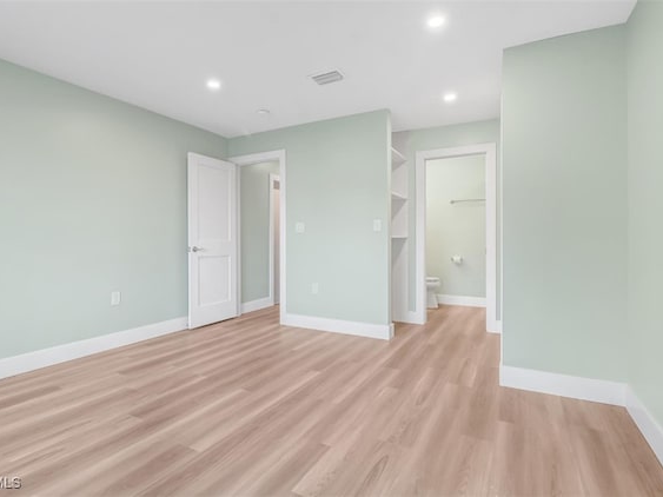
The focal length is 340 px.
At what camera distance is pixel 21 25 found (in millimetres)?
2070

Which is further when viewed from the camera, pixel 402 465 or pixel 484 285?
pixel 484 285

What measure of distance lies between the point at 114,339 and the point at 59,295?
2.22 feet

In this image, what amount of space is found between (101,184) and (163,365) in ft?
5.86

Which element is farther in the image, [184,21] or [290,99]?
[290,99]

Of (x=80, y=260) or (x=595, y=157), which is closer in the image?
(x=595, y=157)

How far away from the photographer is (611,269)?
2.20 metres

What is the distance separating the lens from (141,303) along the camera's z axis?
348 centimetres

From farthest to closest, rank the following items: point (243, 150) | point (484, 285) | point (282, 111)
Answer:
point (484, 285)
point (243, 150)
point (282, 111)

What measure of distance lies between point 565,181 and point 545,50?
914 millimetres

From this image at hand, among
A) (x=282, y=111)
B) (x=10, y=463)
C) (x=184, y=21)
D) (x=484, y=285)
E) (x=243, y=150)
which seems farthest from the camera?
(x=484, y=285)

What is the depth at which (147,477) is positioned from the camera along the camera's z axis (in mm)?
1407

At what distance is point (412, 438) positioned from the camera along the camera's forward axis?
68.9 inches

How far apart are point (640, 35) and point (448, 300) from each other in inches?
168

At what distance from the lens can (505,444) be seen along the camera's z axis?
1.71m

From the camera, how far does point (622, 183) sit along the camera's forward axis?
2177 millimetres

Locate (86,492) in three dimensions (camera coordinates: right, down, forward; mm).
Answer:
(-972, 968, 1305)

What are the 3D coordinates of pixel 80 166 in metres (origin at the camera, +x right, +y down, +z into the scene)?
(-2.24, -0.73, 2.94)

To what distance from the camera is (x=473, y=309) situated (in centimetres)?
527

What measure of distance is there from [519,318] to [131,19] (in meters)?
3.19

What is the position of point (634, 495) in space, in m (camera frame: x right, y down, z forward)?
(1.18, 0.97, 1.39)

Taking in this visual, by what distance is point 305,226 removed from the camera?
4.09 metres

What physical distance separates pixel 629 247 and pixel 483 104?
6.54 feet
